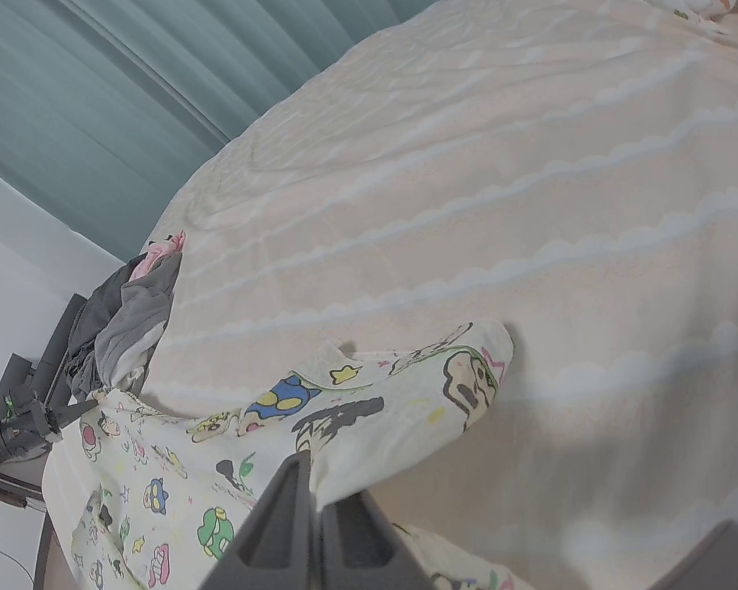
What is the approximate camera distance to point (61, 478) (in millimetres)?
408

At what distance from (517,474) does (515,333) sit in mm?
76

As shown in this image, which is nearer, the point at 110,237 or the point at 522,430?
the point at 522,430

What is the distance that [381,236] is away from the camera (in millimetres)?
271

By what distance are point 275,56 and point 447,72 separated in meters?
1.058

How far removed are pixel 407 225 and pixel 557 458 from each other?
7.91 inches

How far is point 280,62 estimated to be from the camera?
1038 mm

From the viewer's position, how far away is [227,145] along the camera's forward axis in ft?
3.481

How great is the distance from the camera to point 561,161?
0.680 feet

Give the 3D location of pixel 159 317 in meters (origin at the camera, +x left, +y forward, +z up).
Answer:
(0.370, 0.446, -0.040)

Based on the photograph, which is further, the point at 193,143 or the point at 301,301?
the point at 193,143

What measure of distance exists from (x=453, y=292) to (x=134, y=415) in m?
0.351

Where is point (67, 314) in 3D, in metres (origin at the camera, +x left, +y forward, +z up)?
(2.287, 1.555, -0.147)

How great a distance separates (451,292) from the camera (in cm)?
20.5

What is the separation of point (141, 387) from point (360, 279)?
0.429 m

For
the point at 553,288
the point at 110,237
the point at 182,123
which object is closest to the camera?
the point at 553,288

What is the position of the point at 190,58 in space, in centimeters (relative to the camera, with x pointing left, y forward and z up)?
(73.0, 94.0, 106.3)

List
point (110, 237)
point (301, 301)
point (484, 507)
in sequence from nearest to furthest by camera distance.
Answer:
1. point (484, 507)
2. point (301, 301)
3. point (110, 237)

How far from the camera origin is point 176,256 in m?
0.573

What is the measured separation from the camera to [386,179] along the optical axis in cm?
30.6

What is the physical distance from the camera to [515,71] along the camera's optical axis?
29.1 centimetres

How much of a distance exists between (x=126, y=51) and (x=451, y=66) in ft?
4.853

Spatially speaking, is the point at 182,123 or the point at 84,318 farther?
the point at 182,123
